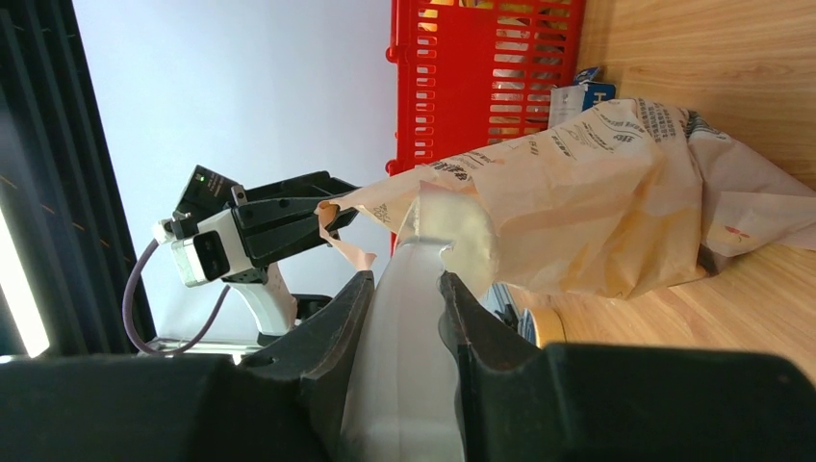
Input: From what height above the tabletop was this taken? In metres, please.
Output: 0.218 m
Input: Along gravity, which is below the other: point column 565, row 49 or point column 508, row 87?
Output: point column 565, row 49
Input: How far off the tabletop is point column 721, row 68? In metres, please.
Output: 0.000 m
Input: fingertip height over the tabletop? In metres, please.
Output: 0.225 m
